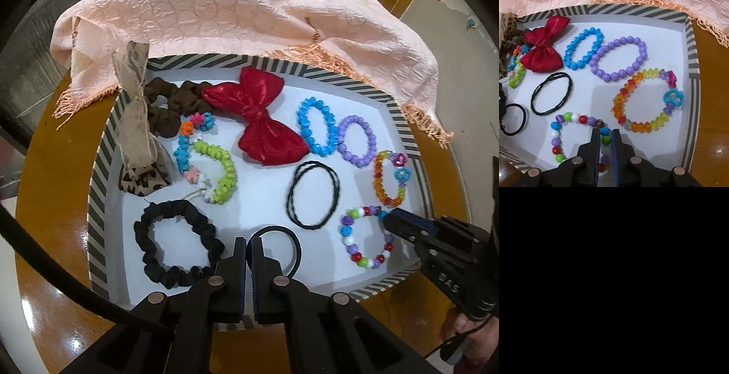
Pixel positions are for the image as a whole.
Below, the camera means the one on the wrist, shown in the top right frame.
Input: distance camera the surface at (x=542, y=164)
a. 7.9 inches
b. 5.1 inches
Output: b
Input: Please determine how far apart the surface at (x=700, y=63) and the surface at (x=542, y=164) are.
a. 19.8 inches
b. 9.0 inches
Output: b
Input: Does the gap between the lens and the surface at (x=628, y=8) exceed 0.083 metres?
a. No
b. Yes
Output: b
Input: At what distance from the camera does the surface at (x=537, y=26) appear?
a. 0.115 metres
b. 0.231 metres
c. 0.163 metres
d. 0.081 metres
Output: b
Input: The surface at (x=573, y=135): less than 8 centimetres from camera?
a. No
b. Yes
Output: a
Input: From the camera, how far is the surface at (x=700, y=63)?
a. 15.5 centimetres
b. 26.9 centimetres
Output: a
